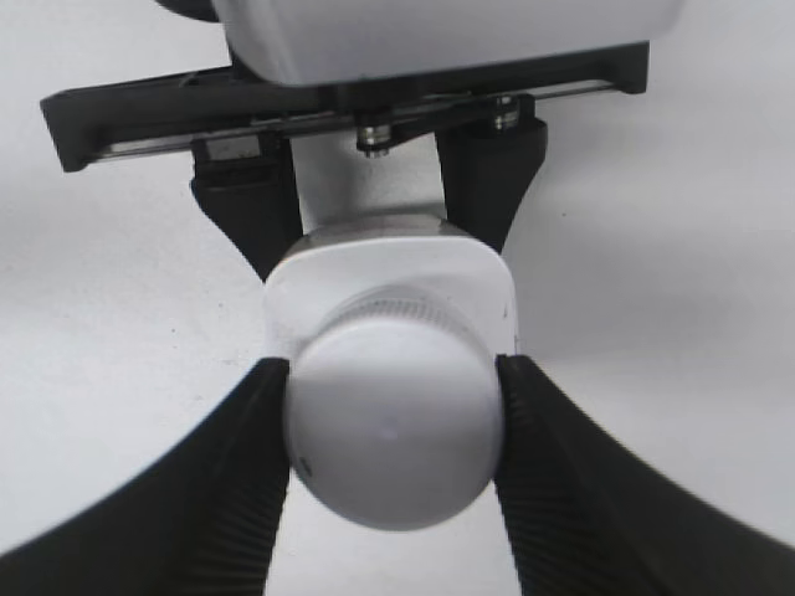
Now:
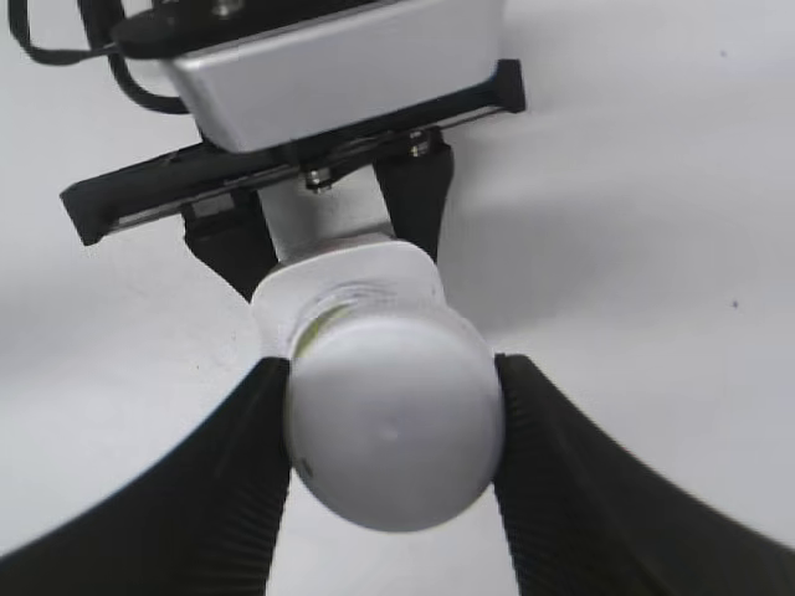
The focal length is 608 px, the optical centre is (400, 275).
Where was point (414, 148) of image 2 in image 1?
[499, 118]
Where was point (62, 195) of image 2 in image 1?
[44, 103]
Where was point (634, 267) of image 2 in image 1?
[722, 312]
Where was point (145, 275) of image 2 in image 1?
[142, 216]
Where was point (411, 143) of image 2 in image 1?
[497, 111]
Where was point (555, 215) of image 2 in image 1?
[641, 233]
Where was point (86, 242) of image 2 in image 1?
[67, 168]
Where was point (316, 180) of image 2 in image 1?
[370, 140]
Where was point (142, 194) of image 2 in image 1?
[145, 118]
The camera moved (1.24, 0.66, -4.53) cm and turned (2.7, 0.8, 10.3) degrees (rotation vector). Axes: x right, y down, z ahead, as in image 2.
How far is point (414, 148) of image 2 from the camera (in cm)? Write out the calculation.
Match in image 1: (499, 118)
Lens distortion: small
Corrected for the turn = (499, 118) rotated by (-2.7, -0.8, -10.3) degrees = (463, 134)
Shift in x = 463 - 414 = 49 px
Pixels from centre = 463 - 400 = 63 px
Depth = (focal length · move right - pixels from centre · move ahead) / shift = (608 · 1.24 - 63 · (-4.53)) / 49 = (753.92 - (-285.39)) / 49 = 1039.31 / 49 = 21.2 cm
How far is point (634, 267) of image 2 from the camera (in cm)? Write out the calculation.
Match in image 1: (722, 312)
Lens distortion: small
Corrected for the turn = (722, 312) rotated by (-2.7, -0.8, -10.3) degrees = (716, 283)
Shift in x = 716 - 634 = 82 px
Pixels from centre = 716 - 400 = 316 px
Depth = (focal length · move right - pixels from centre · move ahead) / shift = (608 · 1.24 - 316 · (-4.53)) / 82 = (753.92 - (-1431.48)) / 82 = 2185.4 / 82 = 26.7 cm
